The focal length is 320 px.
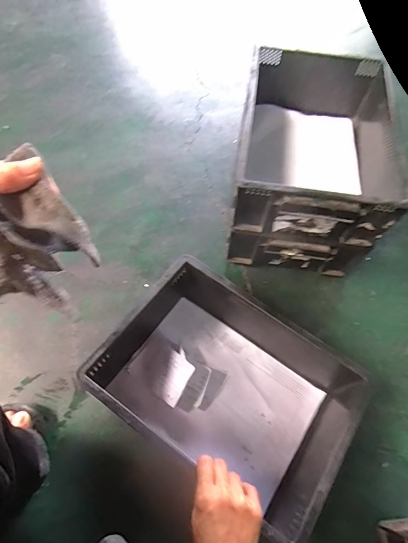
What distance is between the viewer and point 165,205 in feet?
2.40

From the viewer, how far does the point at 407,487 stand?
484mm

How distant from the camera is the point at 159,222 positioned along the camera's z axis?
2.315 feet

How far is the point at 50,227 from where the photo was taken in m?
0.22

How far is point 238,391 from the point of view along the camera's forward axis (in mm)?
528

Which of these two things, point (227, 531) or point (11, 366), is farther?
point (11, 366)

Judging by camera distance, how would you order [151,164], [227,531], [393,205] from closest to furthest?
[227,531], [393,205], [151,164]

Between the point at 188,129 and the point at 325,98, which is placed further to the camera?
the point at 188,129

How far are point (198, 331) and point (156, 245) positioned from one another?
21.4 cm

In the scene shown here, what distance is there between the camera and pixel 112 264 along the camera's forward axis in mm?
650

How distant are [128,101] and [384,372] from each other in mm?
896

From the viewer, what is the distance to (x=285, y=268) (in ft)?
2.17

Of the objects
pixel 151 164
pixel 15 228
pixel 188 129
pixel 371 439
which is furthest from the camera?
pixel 188 129

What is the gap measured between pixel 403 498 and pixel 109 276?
616 millimetres

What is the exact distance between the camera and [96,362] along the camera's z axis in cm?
42.6

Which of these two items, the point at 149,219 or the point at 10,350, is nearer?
the point at 10,350

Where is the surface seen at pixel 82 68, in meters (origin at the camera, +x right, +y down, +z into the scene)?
(-0.354, -0.588, 0.982)

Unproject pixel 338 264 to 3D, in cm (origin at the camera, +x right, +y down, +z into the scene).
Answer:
(26.0, -1.2, 62.7)

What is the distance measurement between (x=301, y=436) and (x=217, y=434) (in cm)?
13.3

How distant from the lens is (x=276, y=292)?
2.113ft

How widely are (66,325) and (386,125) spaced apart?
2.177 feet

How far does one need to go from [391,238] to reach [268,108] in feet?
1.25

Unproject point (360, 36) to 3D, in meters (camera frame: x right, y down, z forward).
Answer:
(1.017, -1.522, 2.199)
